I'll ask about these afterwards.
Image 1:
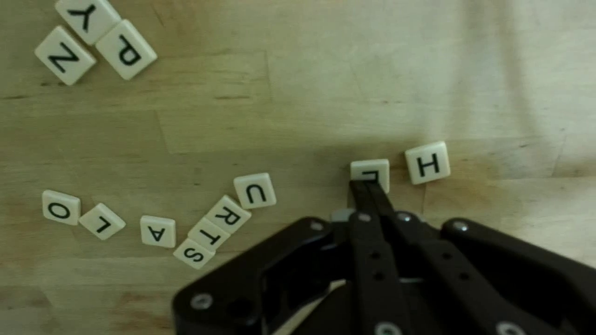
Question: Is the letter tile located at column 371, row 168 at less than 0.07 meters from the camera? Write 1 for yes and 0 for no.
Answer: 0

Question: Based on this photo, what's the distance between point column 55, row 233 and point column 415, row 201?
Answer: approx. 0.209 meters

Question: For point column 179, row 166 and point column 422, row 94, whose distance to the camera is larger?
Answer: point column 179, row 166

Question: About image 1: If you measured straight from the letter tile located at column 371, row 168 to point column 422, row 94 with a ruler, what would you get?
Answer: approx. 0.042 meters

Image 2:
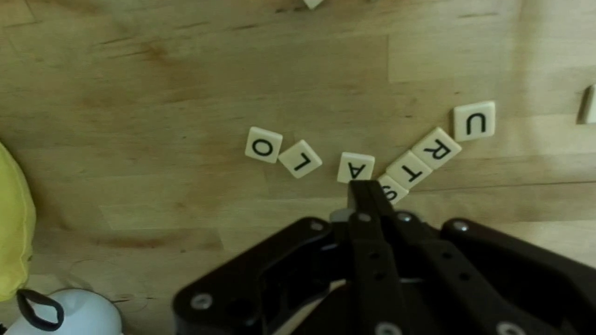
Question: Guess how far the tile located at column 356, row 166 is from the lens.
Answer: approx. 0.193 meters

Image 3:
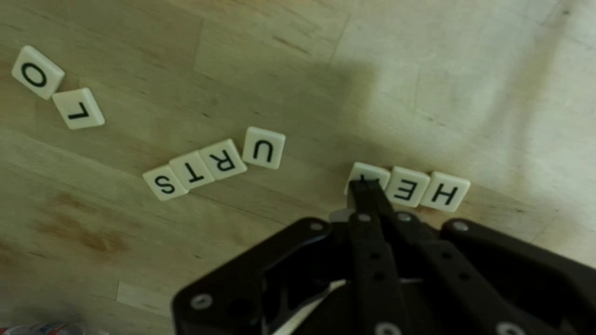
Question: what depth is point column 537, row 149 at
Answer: approx. 0.155 meters

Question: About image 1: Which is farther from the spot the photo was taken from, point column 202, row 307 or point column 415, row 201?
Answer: point column 415, row 201

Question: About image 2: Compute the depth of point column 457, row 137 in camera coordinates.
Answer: approx. 0.176 meters

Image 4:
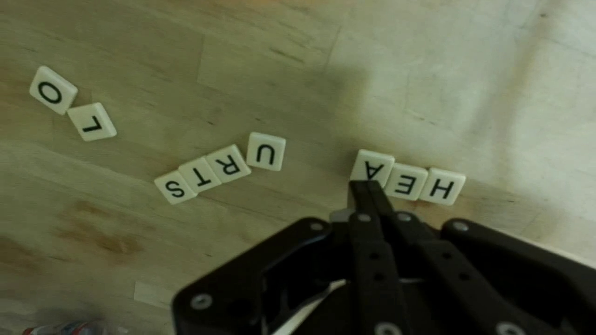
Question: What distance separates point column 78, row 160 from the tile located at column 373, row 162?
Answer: approx. 0.167 meters

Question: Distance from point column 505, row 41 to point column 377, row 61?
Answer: approx. 0.052 meters

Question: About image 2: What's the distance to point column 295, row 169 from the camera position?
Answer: approx. 0.198 meters

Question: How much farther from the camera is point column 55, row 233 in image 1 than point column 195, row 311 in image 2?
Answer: 0.122 meters

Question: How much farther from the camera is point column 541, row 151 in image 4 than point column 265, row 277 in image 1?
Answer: 0.070 meters

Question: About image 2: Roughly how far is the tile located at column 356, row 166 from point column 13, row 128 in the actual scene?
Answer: approx. 0.209 meters

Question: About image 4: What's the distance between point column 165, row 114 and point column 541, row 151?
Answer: approx. 0.187 meters

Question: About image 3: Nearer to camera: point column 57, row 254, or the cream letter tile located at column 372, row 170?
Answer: the cream letter tile located at column 372, row 170

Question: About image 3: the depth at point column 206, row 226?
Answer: approx. 0.201 meters

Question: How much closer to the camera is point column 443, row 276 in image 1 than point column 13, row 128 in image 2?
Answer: 0.122 meters

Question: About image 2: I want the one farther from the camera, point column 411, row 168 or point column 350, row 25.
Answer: point column 411, row 168

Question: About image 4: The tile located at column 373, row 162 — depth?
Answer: approx. 0.176 meters

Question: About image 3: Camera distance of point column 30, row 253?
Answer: approx. 0.231 meters

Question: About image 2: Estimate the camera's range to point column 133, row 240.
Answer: approx. 0.253 meters

